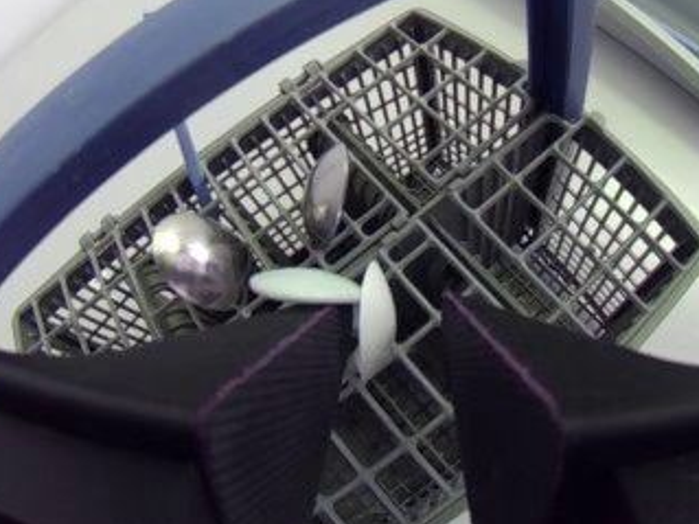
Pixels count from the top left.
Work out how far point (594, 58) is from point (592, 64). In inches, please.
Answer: 0.3
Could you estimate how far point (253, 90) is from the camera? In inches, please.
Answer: 13.6
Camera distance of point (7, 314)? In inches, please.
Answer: 12.9
